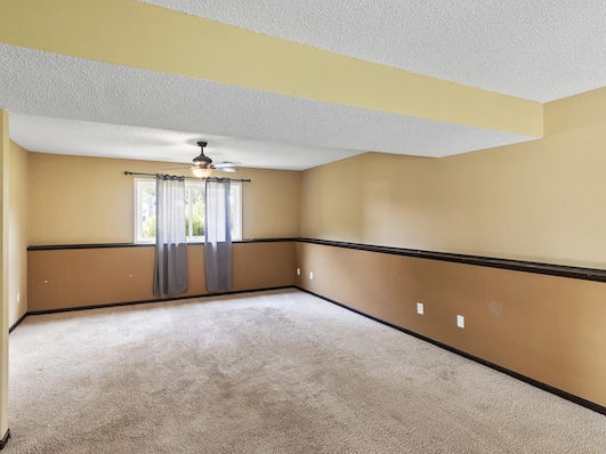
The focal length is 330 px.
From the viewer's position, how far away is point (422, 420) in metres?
2.32

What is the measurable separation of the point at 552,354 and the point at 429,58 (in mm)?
2474

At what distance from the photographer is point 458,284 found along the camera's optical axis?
3446mm

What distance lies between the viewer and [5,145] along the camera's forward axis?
1885 mm

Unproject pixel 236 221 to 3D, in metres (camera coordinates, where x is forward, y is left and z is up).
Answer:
(6.10, 1.26, 0.10)

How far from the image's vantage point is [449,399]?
2.58 meters

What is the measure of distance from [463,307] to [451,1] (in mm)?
2789

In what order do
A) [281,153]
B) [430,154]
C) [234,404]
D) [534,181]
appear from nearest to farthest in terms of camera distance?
[234,404] < [534,181] < [430,154] < [281,153]

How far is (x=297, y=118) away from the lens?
7.24 feet

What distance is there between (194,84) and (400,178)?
10.8ft

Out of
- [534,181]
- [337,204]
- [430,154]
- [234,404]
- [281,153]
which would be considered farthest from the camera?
[337,204]

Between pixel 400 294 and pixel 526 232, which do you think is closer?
pixel 526 232

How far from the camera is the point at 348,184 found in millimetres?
5314

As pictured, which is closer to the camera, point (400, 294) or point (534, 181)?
point (534, 181)

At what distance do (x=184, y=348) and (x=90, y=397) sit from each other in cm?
106

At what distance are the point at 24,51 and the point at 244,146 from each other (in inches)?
120

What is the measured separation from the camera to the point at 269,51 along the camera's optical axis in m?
1.73

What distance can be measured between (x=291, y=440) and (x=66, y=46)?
240cm

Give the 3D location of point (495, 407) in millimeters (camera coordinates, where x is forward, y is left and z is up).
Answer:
(2491, -1391, -1312)

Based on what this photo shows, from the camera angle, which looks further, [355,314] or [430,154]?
[355,314]

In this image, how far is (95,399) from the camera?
2.44m

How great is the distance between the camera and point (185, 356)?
326 cm

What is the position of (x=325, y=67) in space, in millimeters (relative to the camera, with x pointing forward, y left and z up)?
(1912, -128, 929)
